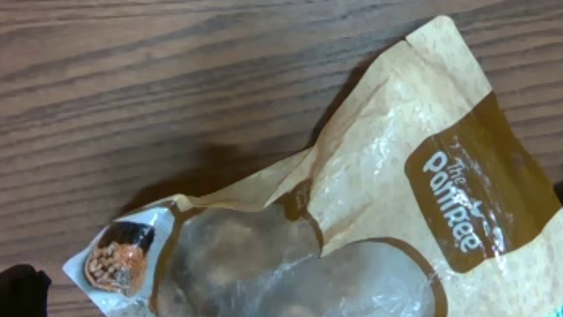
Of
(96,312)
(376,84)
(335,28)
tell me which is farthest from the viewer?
(96,312)

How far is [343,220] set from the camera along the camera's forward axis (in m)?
0.228

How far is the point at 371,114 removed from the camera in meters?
0.223

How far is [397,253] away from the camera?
239mm

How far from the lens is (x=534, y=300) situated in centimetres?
25.0

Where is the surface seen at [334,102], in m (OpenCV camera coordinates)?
(0.028, -0.029, 0.272)

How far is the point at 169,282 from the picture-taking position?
0.821 ft

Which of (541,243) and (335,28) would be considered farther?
(335,28)

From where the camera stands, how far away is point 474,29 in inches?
10.41

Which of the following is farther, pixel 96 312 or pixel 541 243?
pixel 96 312

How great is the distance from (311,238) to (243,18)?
0.381 feet

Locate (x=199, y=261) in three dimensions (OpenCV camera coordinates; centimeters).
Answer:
(-3.6, 4.6, 24.6)

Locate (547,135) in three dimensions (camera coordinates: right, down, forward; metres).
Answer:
(0.144, -0.012, 0.274)

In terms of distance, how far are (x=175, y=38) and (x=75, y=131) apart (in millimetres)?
70

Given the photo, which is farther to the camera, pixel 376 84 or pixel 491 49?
pixel 491 49

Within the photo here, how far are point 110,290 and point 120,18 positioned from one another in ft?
0.430

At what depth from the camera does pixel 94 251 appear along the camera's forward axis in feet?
0.792

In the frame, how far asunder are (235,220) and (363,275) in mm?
62

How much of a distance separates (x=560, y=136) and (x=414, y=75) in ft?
0.359

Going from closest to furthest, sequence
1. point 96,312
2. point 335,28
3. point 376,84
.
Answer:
1. point 376,84
2. point 335,28
3. point 96,312

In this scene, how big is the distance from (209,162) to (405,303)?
118 mm

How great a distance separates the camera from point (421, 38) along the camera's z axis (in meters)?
0.230

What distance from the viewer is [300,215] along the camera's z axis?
0.761 feet
